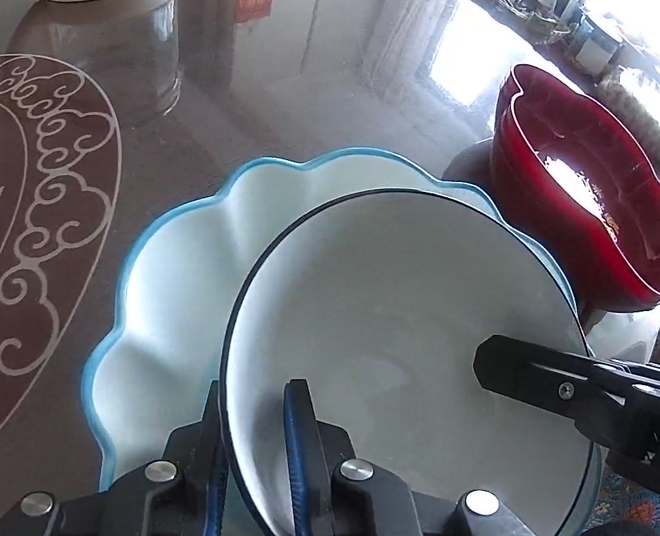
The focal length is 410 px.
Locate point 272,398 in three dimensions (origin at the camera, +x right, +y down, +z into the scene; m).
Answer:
(-0.015, 0.036, 0.109)

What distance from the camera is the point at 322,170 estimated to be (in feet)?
0.47

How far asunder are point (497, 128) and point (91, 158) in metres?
0.22

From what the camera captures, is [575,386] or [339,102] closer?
[575,386]

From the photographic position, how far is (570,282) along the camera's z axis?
207 mm

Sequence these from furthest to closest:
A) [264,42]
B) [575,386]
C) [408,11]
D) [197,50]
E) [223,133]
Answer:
[408,11], [264,42], [197,50], [223,133], [575,386]

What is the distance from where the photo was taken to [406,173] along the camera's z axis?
0.494 ft

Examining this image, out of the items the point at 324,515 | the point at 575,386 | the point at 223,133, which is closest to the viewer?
the point at 324,515

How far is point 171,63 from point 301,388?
0.23 m

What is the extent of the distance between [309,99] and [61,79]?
16.5 cm

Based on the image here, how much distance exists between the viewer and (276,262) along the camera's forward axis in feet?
0.35

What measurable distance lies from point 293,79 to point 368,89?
0.05 metres

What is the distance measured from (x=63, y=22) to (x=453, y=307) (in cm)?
35.0

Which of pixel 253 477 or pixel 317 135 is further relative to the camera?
pixel 317 135

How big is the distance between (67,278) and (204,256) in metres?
0.07

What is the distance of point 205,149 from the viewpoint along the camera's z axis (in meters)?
0.20

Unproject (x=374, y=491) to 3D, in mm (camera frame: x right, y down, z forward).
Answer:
(10, 42, 70)

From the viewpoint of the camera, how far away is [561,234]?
0.19 metres

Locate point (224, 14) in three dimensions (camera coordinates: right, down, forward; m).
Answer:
(-0.075, -0.207, 0.276)

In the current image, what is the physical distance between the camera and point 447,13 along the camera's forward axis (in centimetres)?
38.9

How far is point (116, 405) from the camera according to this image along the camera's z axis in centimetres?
9.0

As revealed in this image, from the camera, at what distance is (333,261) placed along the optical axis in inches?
4.78

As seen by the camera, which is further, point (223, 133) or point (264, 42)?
point (264, 42)
